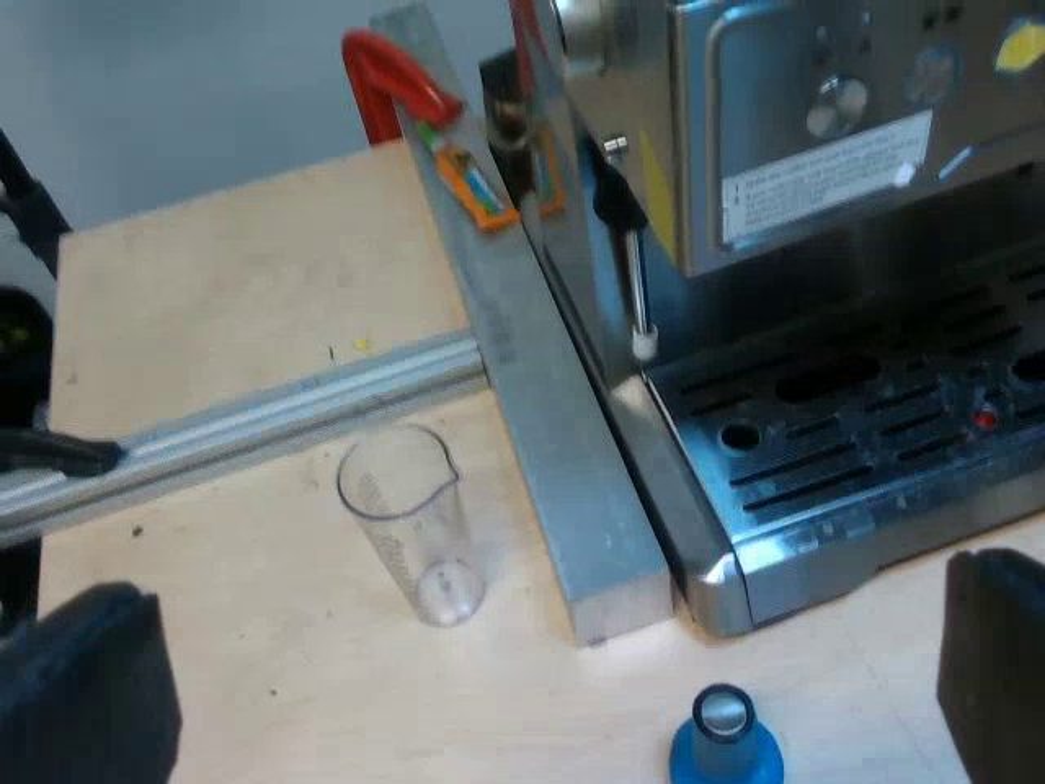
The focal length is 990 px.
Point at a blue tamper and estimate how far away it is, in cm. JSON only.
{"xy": [724, 743], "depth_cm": 39.4}
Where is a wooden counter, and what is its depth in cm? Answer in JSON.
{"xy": [245, 278], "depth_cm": 71.6}
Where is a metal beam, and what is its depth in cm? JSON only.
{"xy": [547, 441], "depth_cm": 52.0}
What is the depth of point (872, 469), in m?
0.474
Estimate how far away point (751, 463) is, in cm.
48.6
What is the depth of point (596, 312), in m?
0.511
